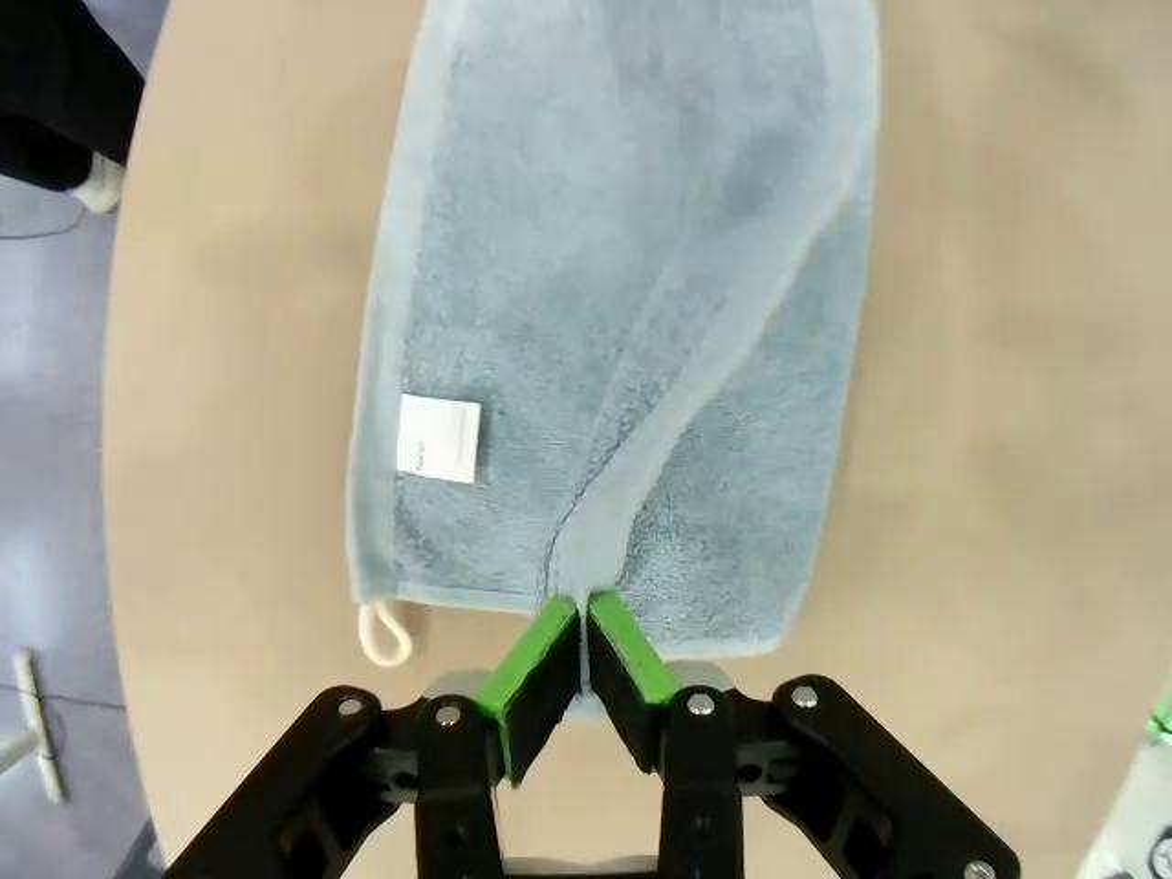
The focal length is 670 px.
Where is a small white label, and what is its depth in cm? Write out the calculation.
Pixel: (436, 429)
Edge pixels: (400, 434), (477, 443)
Apparent span = sqrt((477 - 400)**2 + (443 - 434)**2) = 78 px
True span ~ 3.1 cm
Depth = focal length * true span / apparent span = 670 * 3.1 / 78 = 26.6 cm
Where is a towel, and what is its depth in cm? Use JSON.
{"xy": [619, 255], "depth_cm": 24.6}
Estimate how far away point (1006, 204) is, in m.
0.24
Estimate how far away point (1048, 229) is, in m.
0.24
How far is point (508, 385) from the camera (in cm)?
25.3
